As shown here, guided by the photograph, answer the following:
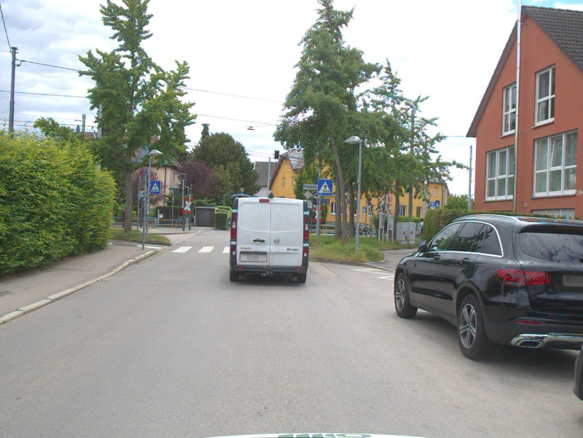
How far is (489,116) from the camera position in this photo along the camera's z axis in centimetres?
2782

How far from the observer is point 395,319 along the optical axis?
30.2ft

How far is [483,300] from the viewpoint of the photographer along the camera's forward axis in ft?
21.9

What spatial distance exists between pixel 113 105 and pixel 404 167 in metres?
15.2

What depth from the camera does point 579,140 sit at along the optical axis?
20723 mm

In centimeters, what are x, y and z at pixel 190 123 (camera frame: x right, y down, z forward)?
(-560, -505, 3268)

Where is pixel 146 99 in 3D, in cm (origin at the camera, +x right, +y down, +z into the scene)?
(-781, -615, 3173)

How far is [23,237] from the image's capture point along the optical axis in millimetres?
13711

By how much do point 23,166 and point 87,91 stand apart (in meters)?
16.7

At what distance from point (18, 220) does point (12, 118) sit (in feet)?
55.7

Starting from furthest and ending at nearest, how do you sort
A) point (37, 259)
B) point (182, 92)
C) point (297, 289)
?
point (182, 92) → point (37, 259) → point (297, 289)

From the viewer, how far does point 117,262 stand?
1731 centimetres

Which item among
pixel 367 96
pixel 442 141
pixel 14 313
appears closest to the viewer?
pixel 14 313

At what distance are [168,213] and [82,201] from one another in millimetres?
49357

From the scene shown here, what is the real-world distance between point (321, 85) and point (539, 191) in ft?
31.8

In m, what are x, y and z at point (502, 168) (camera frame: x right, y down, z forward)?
(9.73, -2.24, 27.10)

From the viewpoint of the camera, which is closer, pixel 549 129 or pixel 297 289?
pixel 297 289

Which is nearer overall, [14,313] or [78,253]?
[14,313]

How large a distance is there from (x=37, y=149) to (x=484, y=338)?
11.9 m

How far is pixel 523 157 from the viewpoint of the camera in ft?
80.2

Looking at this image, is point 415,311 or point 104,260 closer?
point 415,311

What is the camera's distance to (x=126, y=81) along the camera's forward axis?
30390 millimetres

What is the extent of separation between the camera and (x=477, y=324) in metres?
6.88
